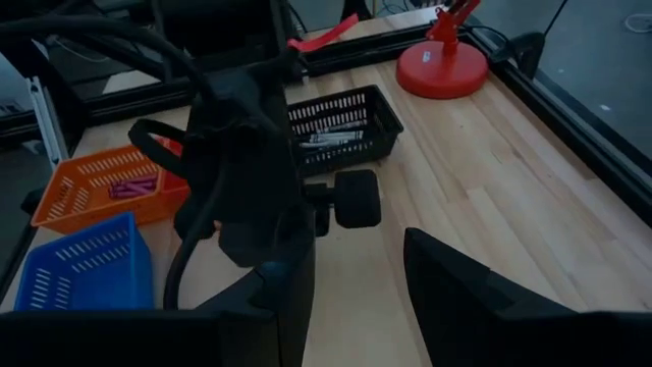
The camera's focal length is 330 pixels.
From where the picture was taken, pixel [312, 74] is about 0.606 m away.
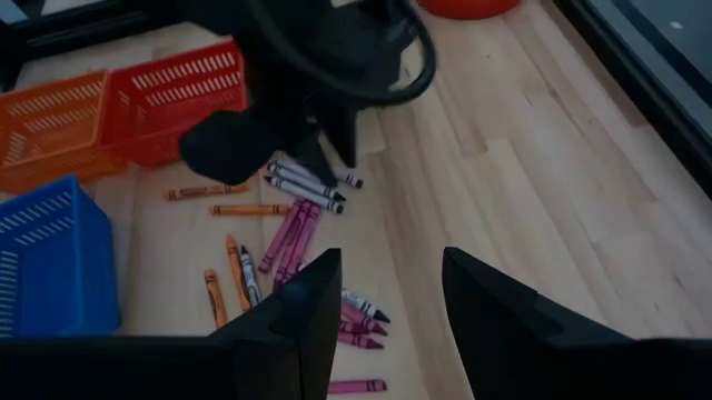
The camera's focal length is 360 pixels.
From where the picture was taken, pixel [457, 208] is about 0.331 m away.
